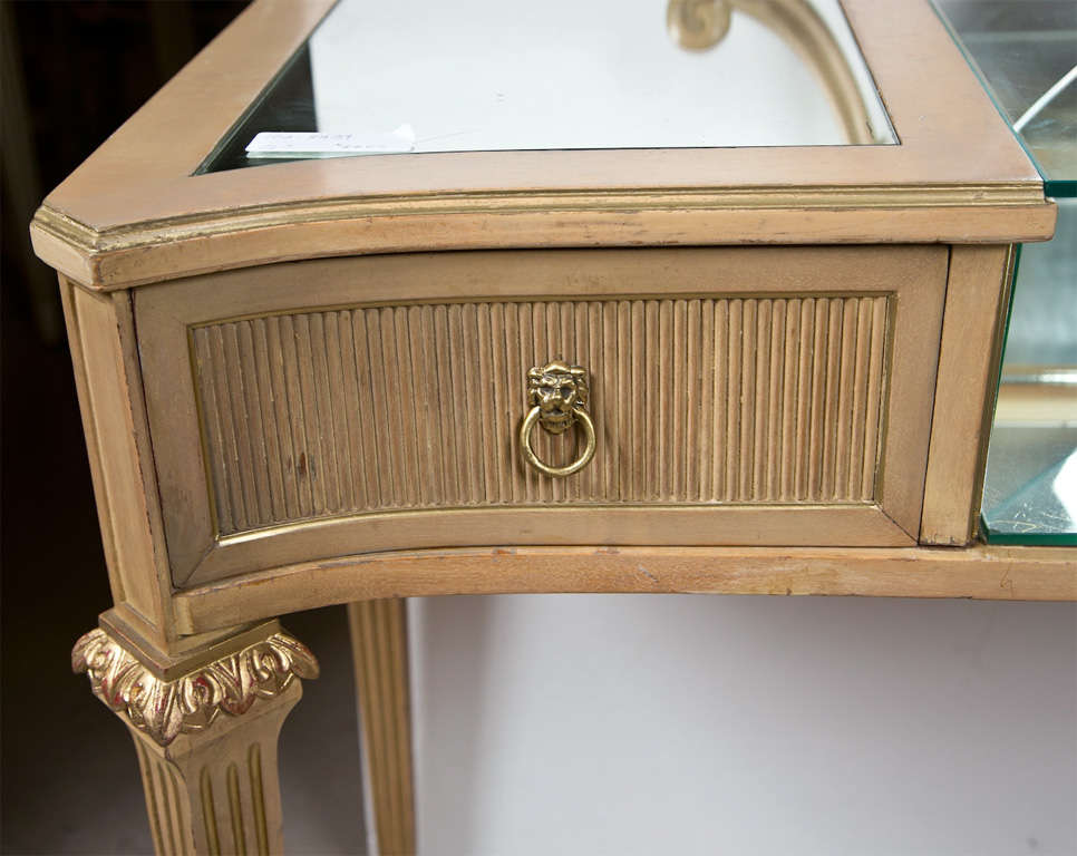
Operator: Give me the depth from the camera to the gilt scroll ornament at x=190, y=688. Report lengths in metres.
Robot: 0.836 metres
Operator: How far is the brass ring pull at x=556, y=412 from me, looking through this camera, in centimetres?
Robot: 80.0 centimetres
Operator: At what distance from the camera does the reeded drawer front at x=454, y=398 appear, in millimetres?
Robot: 807 millimetres
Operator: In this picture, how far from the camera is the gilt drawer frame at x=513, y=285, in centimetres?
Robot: 78.1 centimetres
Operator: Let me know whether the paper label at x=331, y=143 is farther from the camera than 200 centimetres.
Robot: no
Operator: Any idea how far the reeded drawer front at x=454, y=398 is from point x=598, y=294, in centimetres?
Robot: 7.7 centimetres
